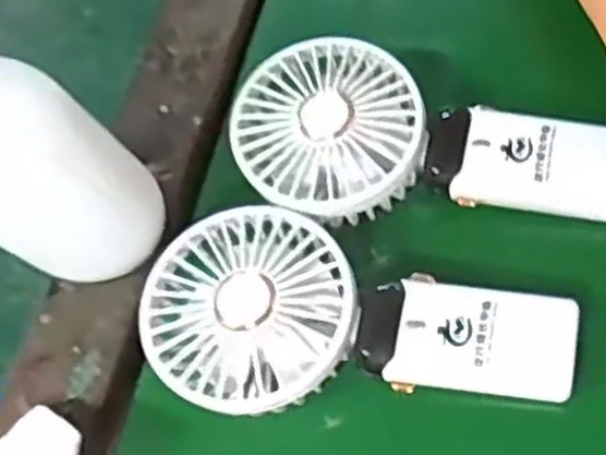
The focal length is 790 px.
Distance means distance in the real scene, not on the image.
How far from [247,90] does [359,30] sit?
92 millimetres

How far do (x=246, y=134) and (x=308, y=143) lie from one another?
0.029 metres

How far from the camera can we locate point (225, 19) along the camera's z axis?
472 mm

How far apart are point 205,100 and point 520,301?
210 millimetres

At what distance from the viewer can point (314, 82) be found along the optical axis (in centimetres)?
38.8

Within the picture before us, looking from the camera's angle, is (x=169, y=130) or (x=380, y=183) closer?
(x=380, y=183)

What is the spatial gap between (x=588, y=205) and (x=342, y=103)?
0.124m

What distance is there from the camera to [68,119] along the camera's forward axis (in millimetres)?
354

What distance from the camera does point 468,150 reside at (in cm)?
36.3

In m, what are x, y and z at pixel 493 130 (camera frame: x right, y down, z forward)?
(0.089, -0.046, 0.364)

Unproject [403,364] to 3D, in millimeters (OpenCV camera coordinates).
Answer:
(44, 59, 341)

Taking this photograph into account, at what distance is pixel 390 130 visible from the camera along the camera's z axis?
0.373 metres

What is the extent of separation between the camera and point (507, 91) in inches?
15.81

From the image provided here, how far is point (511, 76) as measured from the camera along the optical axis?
0.405 metres

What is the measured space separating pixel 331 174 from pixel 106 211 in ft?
0.316

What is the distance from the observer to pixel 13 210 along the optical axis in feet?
1.164

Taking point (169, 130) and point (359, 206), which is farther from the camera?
point (169, 130)

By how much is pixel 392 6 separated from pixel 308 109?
0.369 ft

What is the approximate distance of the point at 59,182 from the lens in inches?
13.96

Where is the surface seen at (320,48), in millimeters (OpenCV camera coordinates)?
(11, -87, 396)
